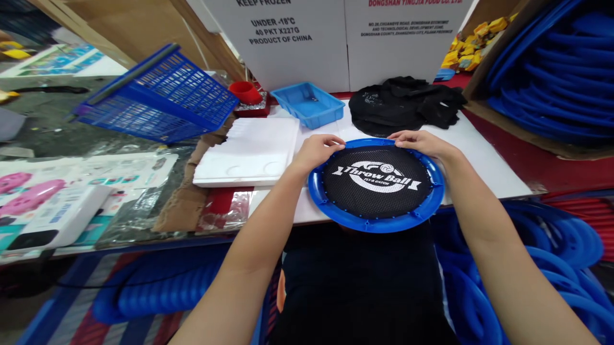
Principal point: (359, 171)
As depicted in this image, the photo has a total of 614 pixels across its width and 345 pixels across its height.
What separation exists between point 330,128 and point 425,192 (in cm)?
34.1

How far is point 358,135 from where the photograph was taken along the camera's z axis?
0.44m

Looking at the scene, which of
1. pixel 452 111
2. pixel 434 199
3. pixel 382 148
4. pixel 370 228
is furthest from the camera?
pixel 452 111

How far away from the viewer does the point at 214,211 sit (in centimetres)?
32.2

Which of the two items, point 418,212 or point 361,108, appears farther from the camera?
point 361,108

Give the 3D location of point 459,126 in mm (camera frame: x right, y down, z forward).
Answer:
(300, -178, 466)

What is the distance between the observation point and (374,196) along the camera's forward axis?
31.8 cm

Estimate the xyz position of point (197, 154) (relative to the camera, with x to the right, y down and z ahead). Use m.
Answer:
(-0.349, -0.046, 0.333)

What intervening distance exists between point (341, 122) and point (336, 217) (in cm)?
35.5

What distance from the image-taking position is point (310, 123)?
0.42 metres

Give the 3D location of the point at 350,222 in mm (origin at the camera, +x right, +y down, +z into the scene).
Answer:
(-19, 129, 295)

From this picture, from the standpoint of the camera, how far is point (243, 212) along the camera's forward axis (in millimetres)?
323

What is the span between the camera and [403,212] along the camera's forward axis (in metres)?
0.30

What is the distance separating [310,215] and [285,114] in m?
0.41

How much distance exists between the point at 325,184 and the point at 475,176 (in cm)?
30.5

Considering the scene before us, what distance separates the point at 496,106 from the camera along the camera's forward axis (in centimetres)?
49.7

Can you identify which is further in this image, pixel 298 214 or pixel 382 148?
pixel 382 148

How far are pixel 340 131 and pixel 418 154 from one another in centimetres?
23.3

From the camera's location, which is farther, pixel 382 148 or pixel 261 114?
pixel 261 114

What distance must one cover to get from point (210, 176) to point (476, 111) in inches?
29.65

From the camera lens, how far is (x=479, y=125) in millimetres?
470

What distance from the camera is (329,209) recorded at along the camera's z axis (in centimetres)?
30.3

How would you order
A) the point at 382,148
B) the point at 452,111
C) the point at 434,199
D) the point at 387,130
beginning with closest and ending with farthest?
the point at 434,199 < the point at 382,148 < the point at 387,130 < the point at 452,111
